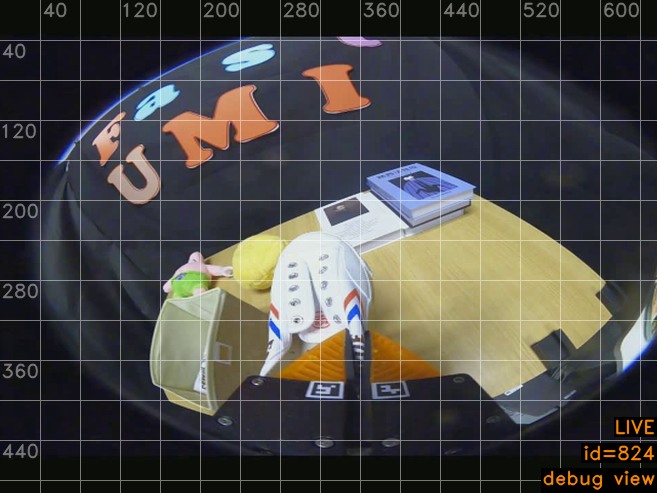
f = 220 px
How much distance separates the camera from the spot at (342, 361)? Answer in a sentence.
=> In camera coordinates, the spot at (342, 361) has a depth of 0.100m.
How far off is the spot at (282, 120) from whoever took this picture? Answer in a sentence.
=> Seen from the camera, the spot at (282, 120) lies at a depth of 0.532m.
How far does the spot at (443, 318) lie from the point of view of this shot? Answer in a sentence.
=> The depth at the spot at (443, 318) is 0.249m.
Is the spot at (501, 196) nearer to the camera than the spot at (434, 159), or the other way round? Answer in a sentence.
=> In the depth comparison of the spot at (434, 159) and the spot at (501, 196), the closer one is the spot at (434, 159).
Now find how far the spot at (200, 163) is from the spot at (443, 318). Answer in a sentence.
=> The straight-line distance between the spot at (443, 318) and the spot at (200, 163) is 0.740m.
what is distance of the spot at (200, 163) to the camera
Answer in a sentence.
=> The spot at (200, 163) has a depth from the camera of 0.554m.
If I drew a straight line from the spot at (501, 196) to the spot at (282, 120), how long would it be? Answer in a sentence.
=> The segment joining the spot at (501, 196) and the spot at (282, 120) has a length of 1.028m.
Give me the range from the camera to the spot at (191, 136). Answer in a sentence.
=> The distance from the camera to the spot at (191, 136) is 0.489m.
